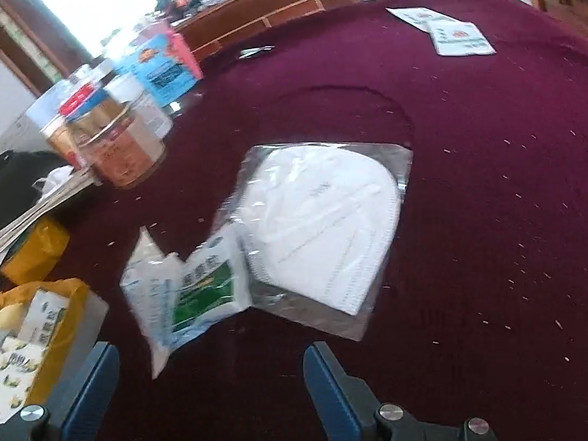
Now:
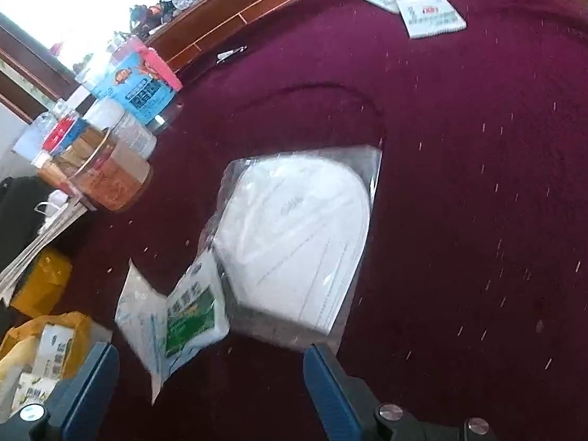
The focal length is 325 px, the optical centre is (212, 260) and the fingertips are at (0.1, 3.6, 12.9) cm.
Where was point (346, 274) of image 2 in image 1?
[373, 261]
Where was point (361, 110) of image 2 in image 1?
[390, 113]
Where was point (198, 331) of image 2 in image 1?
[214, 304]
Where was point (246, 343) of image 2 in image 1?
[264, 322]
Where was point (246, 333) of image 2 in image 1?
[266, 309]
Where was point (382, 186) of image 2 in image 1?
[410, 183]
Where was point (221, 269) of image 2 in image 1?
[241, 244]
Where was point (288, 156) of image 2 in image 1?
[315, 146]
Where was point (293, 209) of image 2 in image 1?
[320, 194]
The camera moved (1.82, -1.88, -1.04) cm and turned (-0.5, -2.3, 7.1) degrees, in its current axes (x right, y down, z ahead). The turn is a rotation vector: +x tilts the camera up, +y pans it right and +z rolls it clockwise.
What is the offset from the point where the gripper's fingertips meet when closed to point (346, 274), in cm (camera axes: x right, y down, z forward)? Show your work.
In image 1: (373, 261)
Lens distortion: too large to triangulate
Depth by eye ≈ 15.9 cm
Right of the camera ≈ 7.0 cm
Down from the camera ≈ 0.7 cm
From the fingertips = (right, down, depth) − fingertips = (7.0, 0.7, 15.9) − (0.1, 3.6, 12.9) = (6.9, -2.9, 3.0) cm
Would closing now pinch that exact spot? no
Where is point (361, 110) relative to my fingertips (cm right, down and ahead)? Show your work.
In image 1: (390, 113)
Lens distortion: too large to triangulate
Depth by eye ≈ 21.7 cm
Right of the camera ≈ 11.8 cm
Down from the camera ≈ -11.8 cm
From the fingertips = (right, down, depth) − fingertips = (11.8, -11.8, 21.7) − (0.1, 3.6, 12.9) = (11.7, -15.4, 8.8) cm
Would closing now pinch that exact spot? no
